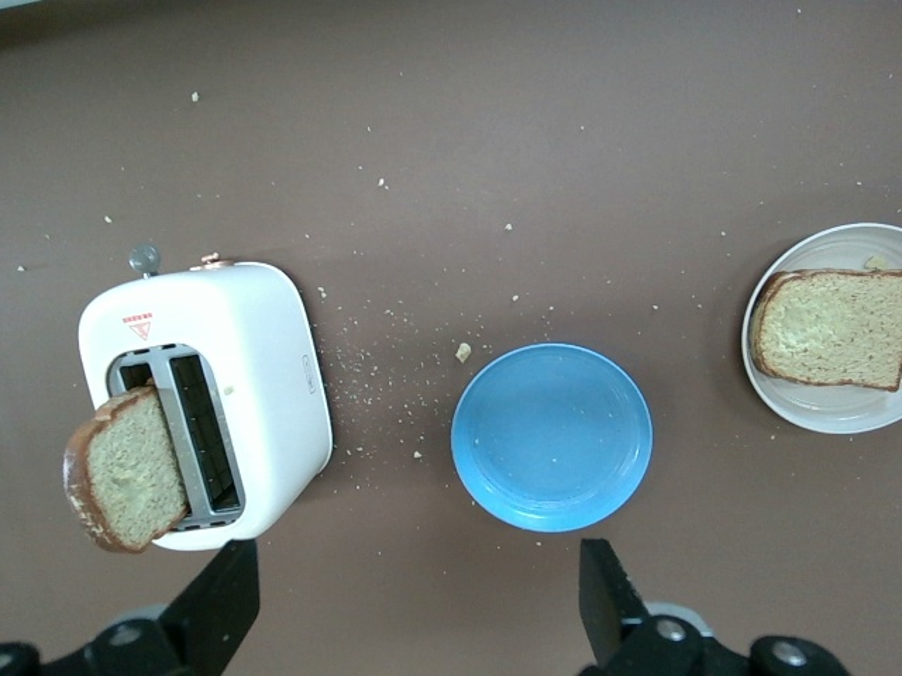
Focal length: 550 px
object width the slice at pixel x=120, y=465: 81mm
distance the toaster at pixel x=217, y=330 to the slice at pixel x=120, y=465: 115mm
